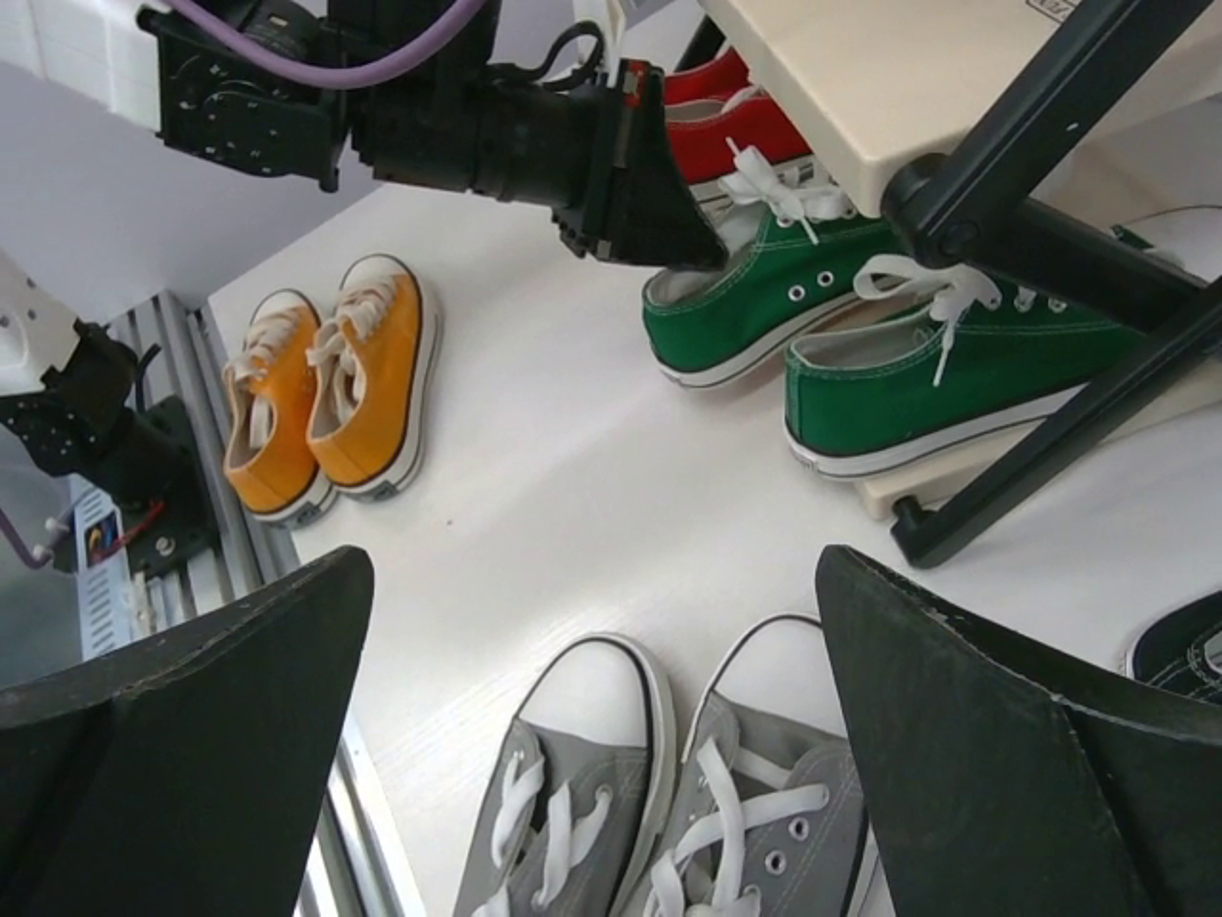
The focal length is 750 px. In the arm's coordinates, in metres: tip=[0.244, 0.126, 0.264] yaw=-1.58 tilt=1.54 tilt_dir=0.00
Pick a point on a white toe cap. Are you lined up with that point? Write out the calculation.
White toe cap: pixel (592, 696)
Where the gripper would land, going straight down: (724, 795)
Offset right in the picture ~ -0.062 m
Offset up in the picture ~ 0.055 m
Picture right, in the arm's axes = (cos(yaw), sin(yaw)) = (cos(-1.58), sin(-1.58)) = (-0.009, -1.000)
Picture up, in the arm's axes = (-sin(yaw), cos(yaw)) = (1.000, -0.009)
Move = offset right * picture right + offset up * picture up = -0.062 * (-0.009, -1.000) + 0.055 * (1.000, -0.009) = (0.056, 0.062) m
Target = tip + move = (0.244, 0.126) + (0.056, 0.062) = (0.300, 0.188) m
Length of the move = sqrt(0.056**2 + 0.062**2) = 0.084 m
Lined up (within 0.02 m)? 0.084 >= 0.02, so no
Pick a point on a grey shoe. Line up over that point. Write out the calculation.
Grey shoe: pixel (575, 807)
Where the gripper would land, going straight down: (724, 795)
Offset right in the picture ~ -0.065 m
Offset up in the picture ~ 0.003 m
Picture right, in the arm's axes = (cos(yaw), sin(yaw)) = (cos(-1.58), sin(-1.58)) = (-0.009, -1.000)
Picture up, in the arm's axes = (-sin(yaw), cos(yaw)) = (1.000, -0.009)
Move = offset right * picture right + offset up * picture up = -0.065 * (-0.009, -1.000) + 0.003 * (1.000, -0.009) = (0.004, 0.065) m
Target = tip + move = (0.244, 0.126) + (0.004, 0.065) = (0.248, 0.191) m
Length of the move = sqrt(0.004**2 + 0.065**2) = 0.065 m
Lined up to begin with (within 0.02 m)? 0.065 >= 0.02, so no
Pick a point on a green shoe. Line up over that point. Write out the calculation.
Green shoe: pixel (715, 323)
Where the gripper would land, going straight down: (724, 795)
Offset right in the picture ~ 0.021 m
Offset up in the picture ~ 0.245 m
Picture right, in the arm's axes = (cos(yaw), sin(yaw)) = (cos(-1.58), sin(-1.58)) = (-0.009, -1.000)
Picture up, in the arm's axes = (-sin(yaw), cos(yaw)) = (1.000, -0.009)
Move = offset right * picture right + offset up * picture up = 0.021 * (-0.009, -1.000) + 0.245 * (1.000, -0.009) = (0.245, -0.023) m
Target = tip + move = (0.244, 0.126) + (0.245, -0.023) = (0.489, 0.103) m
Length of the move = sqrt(0.245**2 + (-0.023)**2) = 0.246 m
Lined up to begin with (within 0.02 m)? 0.246 >= 0.02, so no
